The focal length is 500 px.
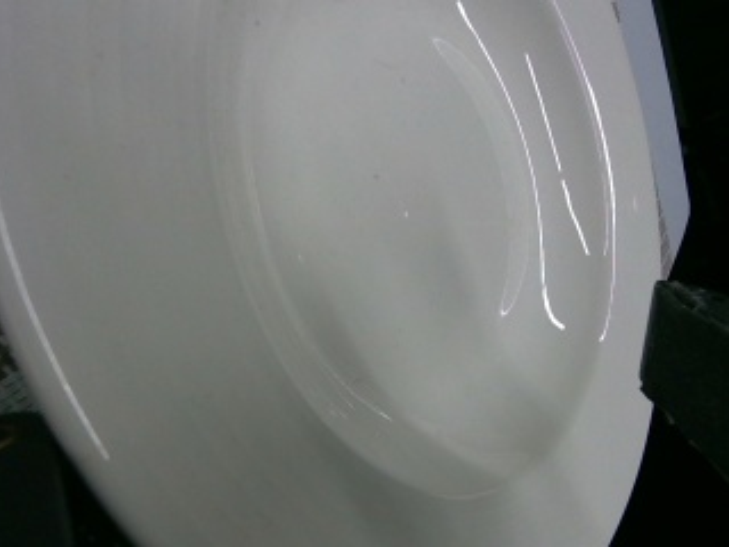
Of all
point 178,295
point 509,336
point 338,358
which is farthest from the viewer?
point 509,336

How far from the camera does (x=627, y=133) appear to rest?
184mm

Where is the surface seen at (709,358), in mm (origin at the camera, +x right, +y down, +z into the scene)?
(56, 14, 77)

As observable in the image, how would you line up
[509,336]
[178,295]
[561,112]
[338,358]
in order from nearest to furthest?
[178,295], [338,358], [509,336], [561,112]

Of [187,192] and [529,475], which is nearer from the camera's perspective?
[187,192]

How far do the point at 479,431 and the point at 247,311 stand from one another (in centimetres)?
7.8

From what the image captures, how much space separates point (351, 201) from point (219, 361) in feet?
0.197

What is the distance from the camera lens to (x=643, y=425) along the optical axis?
15.5cm

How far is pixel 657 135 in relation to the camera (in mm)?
322

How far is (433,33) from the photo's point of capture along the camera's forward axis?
143 millimetres

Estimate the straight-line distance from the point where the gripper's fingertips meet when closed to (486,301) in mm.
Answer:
44

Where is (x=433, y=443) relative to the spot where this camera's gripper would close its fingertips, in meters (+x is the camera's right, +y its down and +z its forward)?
(-0.001, 0.033, 0.003)

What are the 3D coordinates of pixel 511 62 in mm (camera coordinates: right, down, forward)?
(50, -72, 165)

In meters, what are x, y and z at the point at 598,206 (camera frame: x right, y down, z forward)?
(0.087, -0.025, 0.178)

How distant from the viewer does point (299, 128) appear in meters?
0.108

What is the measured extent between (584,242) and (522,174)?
3.4cm

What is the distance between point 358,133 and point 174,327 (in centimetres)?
7.4

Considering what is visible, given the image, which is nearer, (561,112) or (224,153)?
(224,153)

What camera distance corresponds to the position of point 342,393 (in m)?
0.103

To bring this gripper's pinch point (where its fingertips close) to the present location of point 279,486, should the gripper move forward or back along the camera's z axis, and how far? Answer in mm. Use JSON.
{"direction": "back", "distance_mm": 40}

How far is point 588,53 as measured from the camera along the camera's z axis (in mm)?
174

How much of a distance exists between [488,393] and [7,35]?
12.5 cm

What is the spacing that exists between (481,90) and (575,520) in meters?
0.130

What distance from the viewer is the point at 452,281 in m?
0.144

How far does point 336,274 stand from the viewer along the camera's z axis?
11.4cm

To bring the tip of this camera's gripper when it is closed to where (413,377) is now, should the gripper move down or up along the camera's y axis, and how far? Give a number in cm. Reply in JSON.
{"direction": "down", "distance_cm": 2.0}

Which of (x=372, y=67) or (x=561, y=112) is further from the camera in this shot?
(x=561, y=112)
